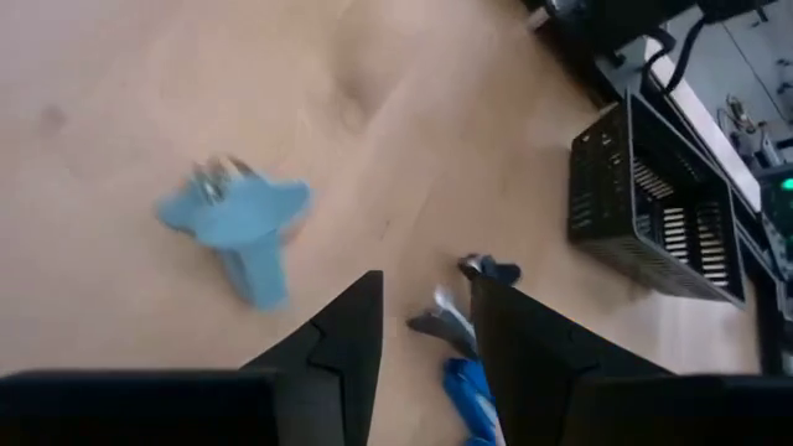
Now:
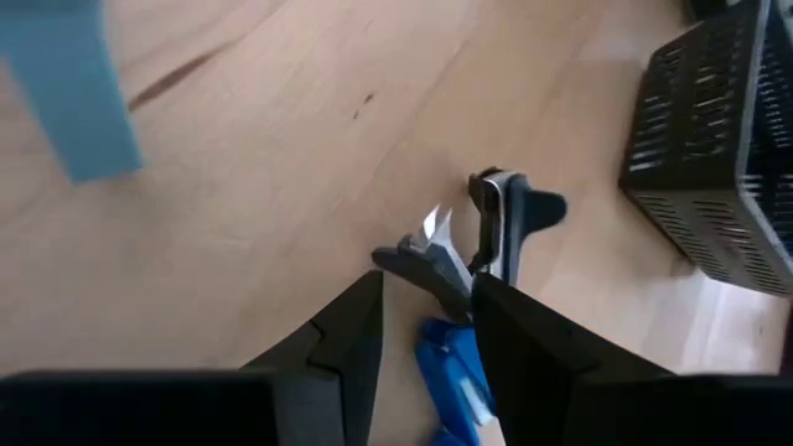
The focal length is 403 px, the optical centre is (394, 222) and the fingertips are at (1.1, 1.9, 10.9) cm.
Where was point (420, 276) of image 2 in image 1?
[439, 332]
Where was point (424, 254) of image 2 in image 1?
[439, 318]
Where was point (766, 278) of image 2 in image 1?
[695, 289]
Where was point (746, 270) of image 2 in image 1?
[680, 285]
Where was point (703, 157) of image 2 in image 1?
[614, 215]
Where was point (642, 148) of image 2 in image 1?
[577, 210]
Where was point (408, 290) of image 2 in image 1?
[431, 342]
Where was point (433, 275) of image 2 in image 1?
[447, 331]
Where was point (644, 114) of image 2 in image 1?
[575, 185]
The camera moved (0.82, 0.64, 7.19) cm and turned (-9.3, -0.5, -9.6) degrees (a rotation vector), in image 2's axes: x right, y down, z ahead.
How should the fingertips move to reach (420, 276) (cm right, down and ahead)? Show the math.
In image 1: (439, 332)
Lens distortion: small
With the camera's turn undone = (439, 332) rotated by (9.3, 0.5, 9.6) degrees = (428, 270)
Parallax in x = 428 - 420 = 8 px, too small to triangulate
Depth ≈ 11.7 cm
Right of the camera = (x - centre x) * depth / focal length = (420 - 394) * 11.7 / 403 = 0.8 cm
Down from the camera = (y - centre y) * depth / focal length = (276 - 222) * 11.7 / 403 = 1.6 cm
Offset = (right, down, depth) - fingertips = (0.8, 1.6, 11.7) - (1.1, 1.9, 10.9) = (-0.3, -0.3, 0.8) cm
If I closed now, would that point be between the fingertips? maybe
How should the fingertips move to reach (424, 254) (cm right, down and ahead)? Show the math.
In image 1: (439, 318)
Lens distortion: small
With the camera's turn undone = (439, 318) rotated by (9.3, 0.5, 9.6) degrees = (430, 257)
Parallax in x = 430 - 424 = 6 px, too small to triangulate
Depth ≈ 10.7 cm
Right of the camera = (x - centre x) * depth / focal length = (424 - 394) * 10.7 / 403 = 0.8 cm
Down from the camera = (y - centre y) * depth / focal length = (254 - 222) * 10.7 / 403 = 0.8 cm
Offset = (right, down, depth) - fingertips = (0.8, 0.8, 10.7) - (1.1, 1.9, 10.9) = (-0.3, -1.1, -0.2) cm
If I closed now, would that point be between the fingertips? maybe
